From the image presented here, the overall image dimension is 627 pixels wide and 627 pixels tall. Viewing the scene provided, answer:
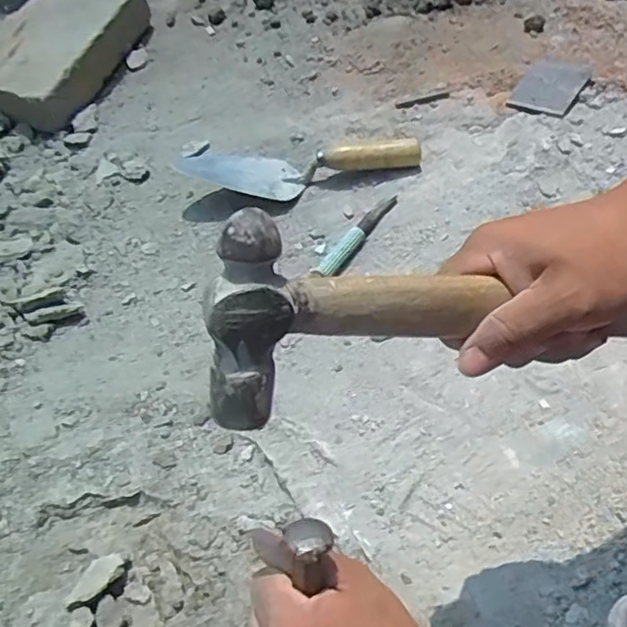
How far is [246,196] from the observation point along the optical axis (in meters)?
0.785

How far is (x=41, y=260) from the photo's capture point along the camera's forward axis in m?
0.775

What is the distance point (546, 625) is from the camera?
46.1 cm

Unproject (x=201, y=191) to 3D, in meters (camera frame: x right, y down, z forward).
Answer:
(-0.152, -0.165, 0.834)

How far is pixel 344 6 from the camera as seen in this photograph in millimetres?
1047

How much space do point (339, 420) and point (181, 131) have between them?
54.8cm

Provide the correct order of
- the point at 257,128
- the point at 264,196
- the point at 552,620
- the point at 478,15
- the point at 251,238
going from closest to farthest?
the point at 251,238, the point at 552,620, the point at 264,196, the point at 257,128, the point at 478,15

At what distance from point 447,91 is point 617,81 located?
238 mm

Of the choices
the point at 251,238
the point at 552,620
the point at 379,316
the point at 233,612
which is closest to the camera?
the point at 251,238

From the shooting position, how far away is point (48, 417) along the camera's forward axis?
2.039ft

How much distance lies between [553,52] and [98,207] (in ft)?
2.375

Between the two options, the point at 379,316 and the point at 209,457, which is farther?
the point at 209,457

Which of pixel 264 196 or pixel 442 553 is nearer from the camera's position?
pixel 442 553

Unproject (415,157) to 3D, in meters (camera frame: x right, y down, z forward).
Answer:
(0.129, -0.198, 0.775)

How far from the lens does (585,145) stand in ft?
2.561

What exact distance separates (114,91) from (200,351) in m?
0.566

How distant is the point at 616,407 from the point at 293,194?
1.466 feet

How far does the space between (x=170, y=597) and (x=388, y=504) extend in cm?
20.0

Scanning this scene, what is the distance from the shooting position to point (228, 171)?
0.802 metres

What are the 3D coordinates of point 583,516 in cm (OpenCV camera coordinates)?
(22.5, 16.9, 51.2)

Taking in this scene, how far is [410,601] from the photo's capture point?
480mm

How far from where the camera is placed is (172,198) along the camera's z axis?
832 millimetres

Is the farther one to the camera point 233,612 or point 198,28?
point 198,28
